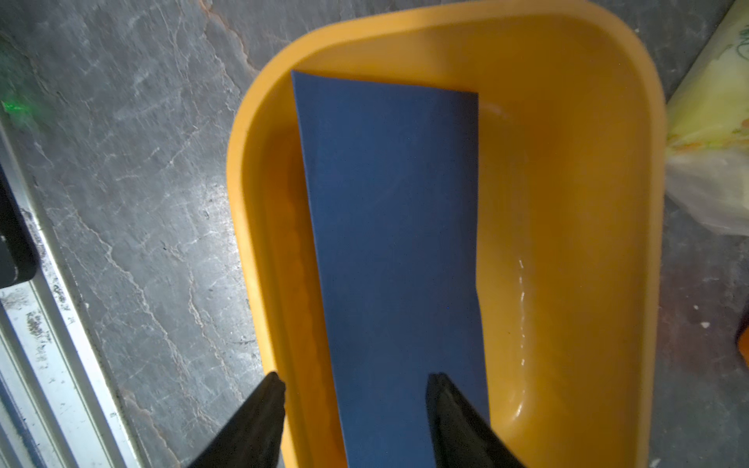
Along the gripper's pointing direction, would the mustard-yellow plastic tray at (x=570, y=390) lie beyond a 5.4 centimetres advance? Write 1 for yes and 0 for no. 0
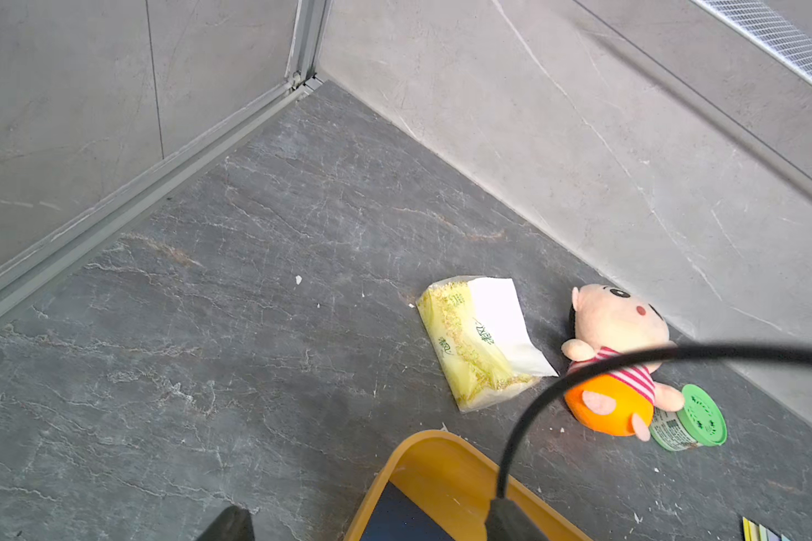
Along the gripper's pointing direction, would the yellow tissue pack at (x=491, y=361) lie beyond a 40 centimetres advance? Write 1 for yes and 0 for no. 0
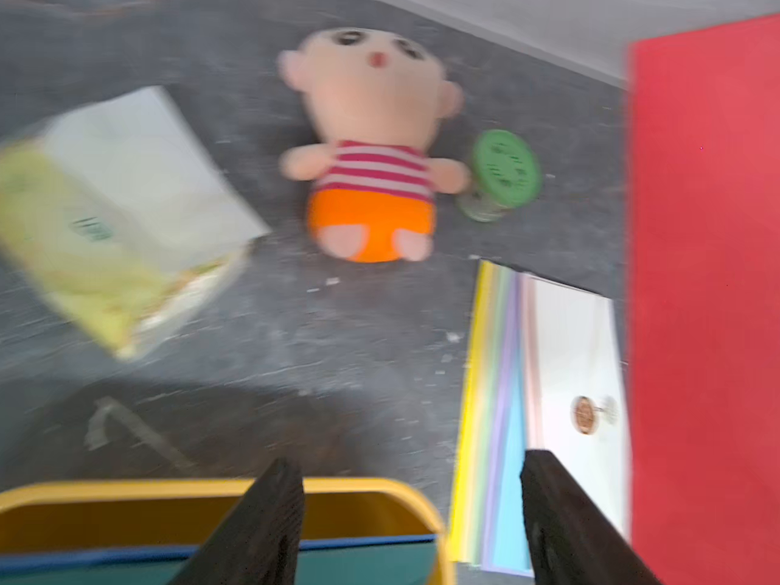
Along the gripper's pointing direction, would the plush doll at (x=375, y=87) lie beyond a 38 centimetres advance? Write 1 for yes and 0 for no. 0
